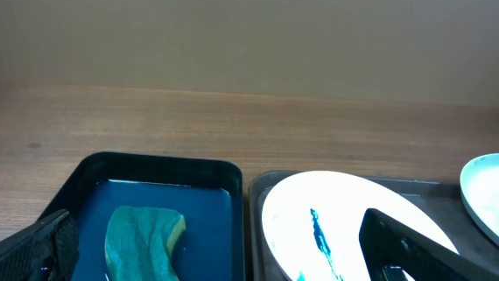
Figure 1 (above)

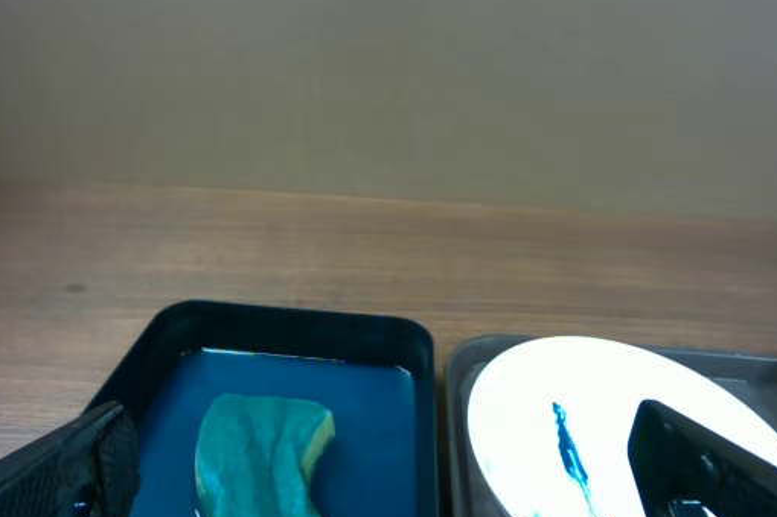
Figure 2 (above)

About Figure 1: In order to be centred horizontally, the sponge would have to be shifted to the right.
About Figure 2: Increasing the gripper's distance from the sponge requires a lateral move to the right.
